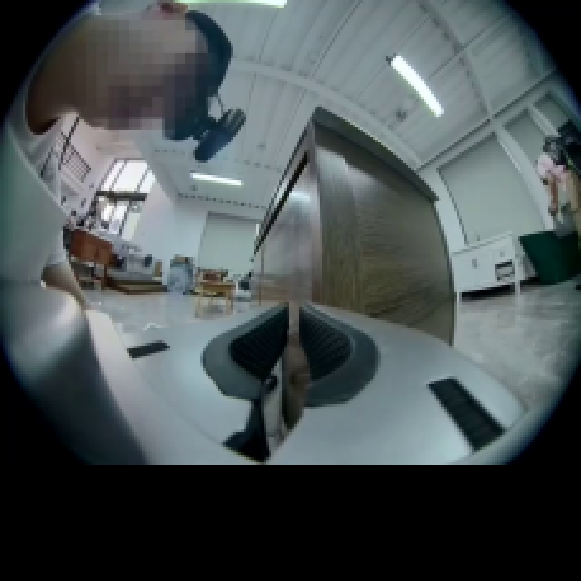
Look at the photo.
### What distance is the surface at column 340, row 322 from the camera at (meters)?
0.07

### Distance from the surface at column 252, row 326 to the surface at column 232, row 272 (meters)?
4.92

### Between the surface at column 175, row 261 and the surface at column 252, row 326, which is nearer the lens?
surface at column 252, row 326

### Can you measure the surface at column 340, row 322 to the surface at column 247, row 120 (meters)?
2.98

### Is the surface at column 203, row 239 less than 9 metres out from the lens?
yes

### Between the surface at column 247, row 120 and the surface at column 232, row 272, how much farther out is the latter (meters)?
2.35

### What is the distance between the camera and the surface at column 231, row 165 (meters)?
3.02

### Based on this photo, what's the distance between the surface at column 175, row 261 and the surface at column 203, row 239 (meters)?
1.28

